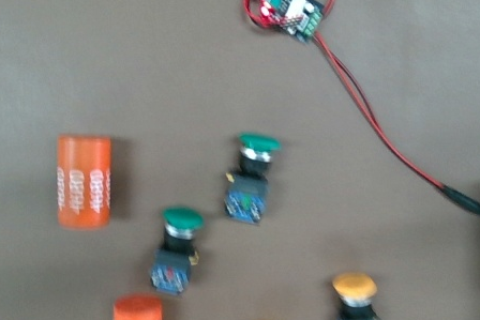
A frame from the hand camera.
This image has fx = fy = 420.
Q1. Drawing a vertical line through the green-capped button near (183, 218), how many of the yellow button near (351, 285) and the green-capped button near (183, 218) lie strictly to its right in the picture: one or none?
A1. one

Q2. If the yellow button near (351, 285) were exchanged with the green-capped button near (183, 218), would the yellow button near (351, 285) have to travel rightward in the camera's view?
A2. no

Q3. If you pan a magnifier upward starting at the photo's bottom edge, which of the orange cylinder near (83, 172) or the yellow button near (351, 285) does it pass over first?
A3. the yellow button

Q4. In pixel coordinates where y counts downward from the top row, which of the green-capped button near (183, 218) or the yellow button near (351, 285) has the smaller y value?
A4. the green-capped button

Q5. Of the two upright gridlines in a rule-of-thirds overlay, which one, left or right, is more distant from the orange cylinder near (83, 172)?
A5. right

